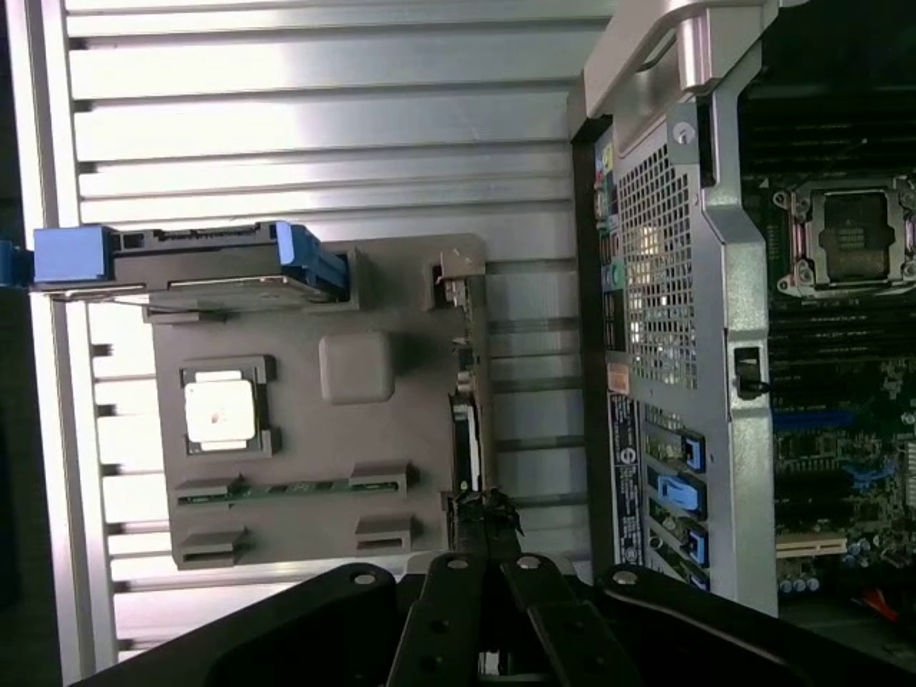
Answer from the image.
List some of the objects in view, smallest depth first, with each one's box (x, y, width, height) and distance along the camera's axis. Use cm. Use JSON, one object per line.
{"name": "silver computer case", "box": [570, 0, 216, 614], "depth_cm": 24.3}
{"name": "computer motherboard", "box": [743, 102, 173, 499], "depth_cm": 35.9}

